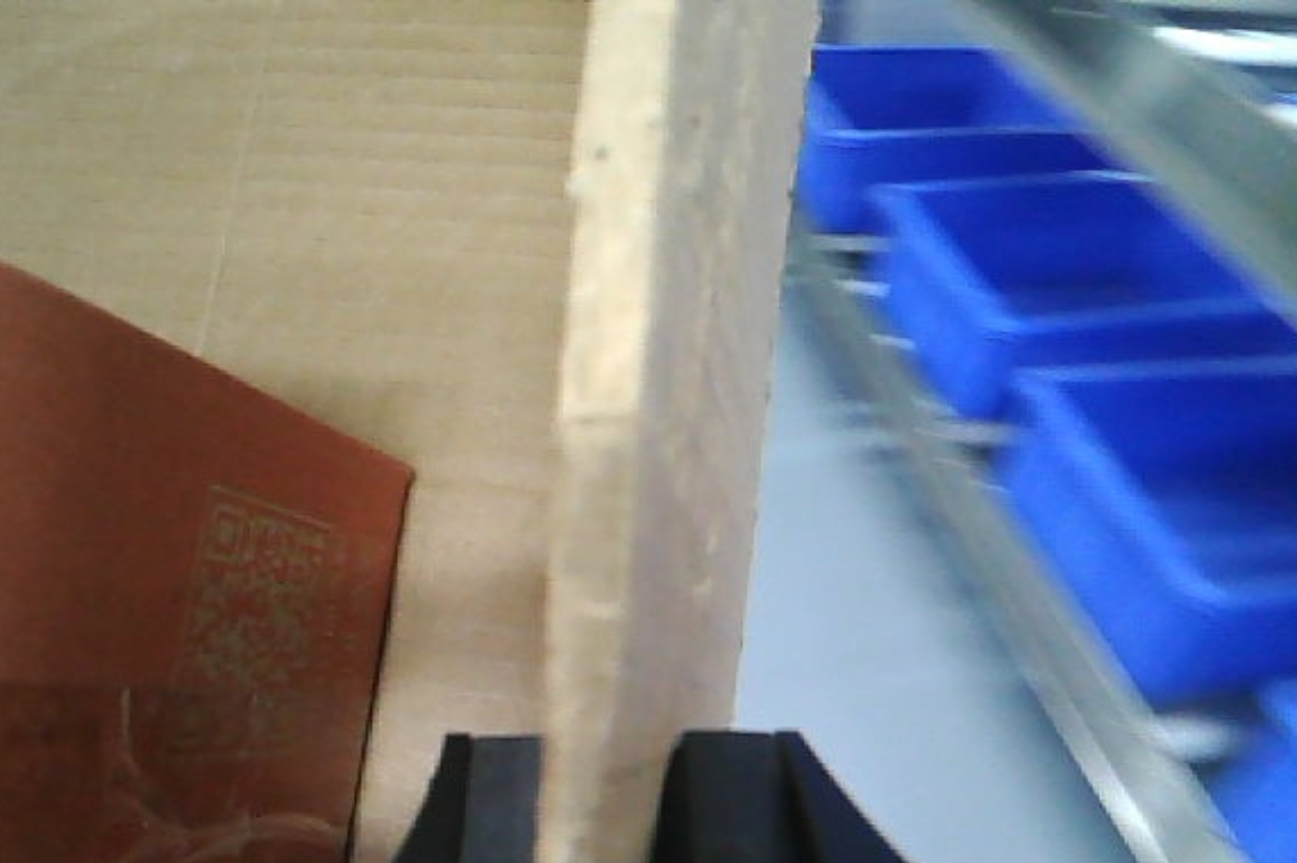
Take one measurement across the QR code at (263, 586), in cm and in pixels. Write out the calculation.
Physical span ≈ 3.5 cm
Edge pixels: (241, 689), (281, 510)
Span in pixels = √((281 - 241)² + (689 - 510)²) = 183 px
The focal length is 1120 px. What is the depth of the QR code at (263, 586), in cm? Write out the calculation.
Depth = focal length × physical span / span in pixels = 1120 × 3.5 / 183 = 21.4 cm
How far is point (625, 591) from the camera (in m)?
0.083
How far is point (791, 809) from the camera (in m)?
0.097
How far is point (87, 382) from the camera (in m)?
0.164
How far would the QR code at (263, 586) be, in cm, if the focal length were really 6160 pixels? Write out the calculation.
Depth = focal length × physical span / span in pixels = 6160 × 3.5 / 183 = 117.8 cm
